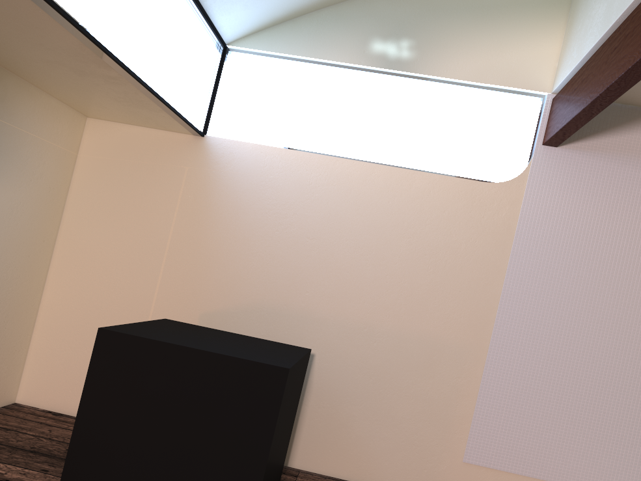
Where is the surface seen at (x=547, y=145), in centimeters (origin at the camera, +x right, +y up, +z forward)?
(136, 57, 349)

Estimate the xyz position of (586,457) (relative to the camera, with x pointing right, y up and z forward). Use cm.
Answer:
(155, -127, 333)

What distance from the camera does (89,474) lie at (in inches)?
97.6

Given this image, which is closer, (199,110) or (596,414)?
(596,414)

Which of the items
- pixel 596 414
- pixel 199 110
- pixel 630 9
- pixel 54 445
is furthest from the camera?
pixel 199 110

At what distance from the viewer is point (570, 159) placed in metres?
3.48

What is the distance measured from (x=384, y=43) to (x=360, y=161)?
30.1 inches

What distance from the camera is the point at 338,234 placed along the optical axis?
11.7ft

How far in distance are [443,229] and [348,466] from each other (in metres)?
1.56

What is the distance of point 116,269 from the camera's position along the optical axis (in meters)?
3.69

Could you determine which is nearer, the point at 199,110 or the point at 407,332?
the point at 407,332

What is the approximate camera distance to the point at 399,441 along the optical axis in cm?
344

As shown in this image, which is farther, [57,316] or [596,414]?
[57,316]

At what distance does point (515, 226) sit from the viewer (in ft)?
11.4

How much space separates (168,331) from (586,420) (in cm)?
244

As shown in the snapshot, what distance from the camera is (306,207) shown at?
360 cm

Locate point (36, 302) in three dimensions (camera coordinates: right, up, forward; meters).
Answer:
(-1.82, -0.40, 3.67)

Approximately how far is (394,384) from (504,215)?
1.22 metres

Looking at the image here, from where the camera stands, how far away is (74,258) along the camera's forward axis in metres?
3.72

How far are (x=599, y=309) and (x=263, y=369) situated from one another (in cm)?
210

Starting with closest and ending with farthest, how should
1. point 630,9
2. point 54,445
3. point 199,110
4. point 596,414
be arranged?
point 630,9, point 54,445, point 596,414, point 199,110

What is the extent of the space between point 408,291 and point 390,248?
0.93ft

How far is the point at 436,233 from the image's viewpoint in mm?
3505
